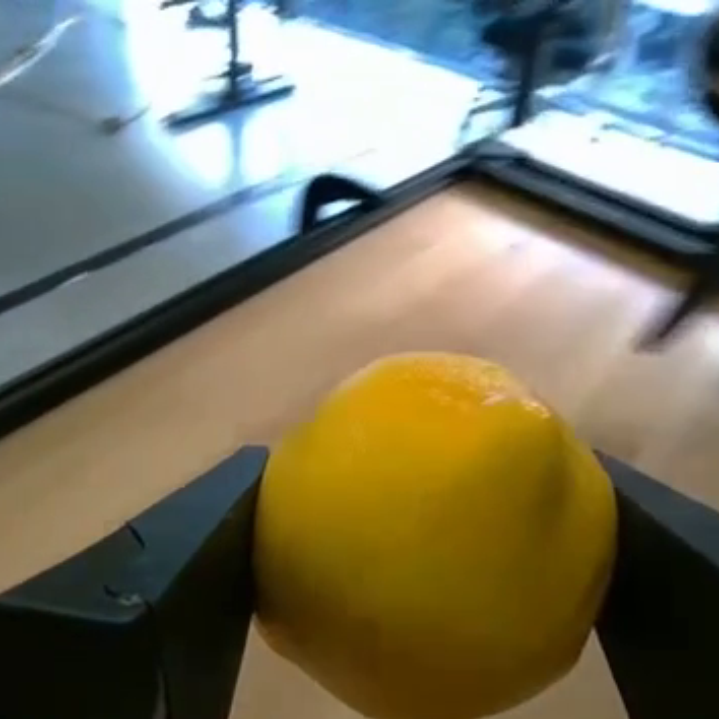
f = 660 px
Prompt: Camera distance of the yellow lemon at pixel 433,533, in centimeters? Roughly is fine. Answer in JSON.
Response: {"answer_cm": 8}

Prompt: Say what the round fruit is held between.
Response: The round fruit is held between the two dark jaws of the gripper.

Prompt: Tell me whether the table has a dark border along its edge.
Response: Yes, the table has a dark border along its edge.

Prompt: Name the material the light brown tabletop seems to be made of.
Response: The tabletop seems to be made of wood.

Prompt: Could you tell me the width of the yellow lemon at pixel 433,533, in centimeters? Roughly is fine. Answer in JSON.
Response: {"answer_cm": 5}

